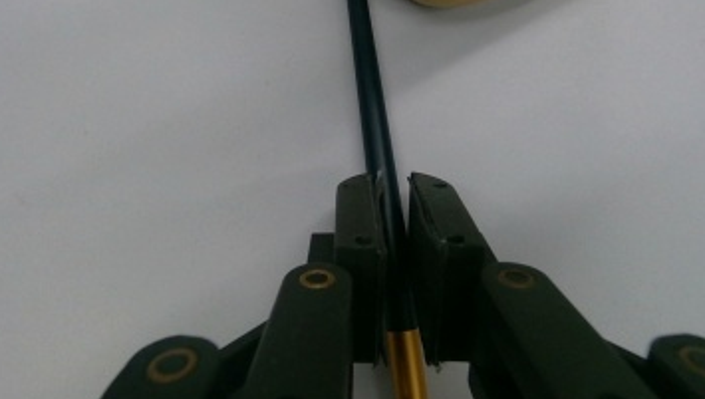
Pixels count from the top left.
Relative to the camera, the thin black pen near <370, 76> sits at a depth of 0.116 meters.
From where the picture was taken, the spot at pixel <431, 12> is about 0.122 meters away.
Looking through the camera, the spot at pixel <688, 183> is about 0.113 meters away.
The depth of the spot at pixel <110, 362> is 0.106 meters.
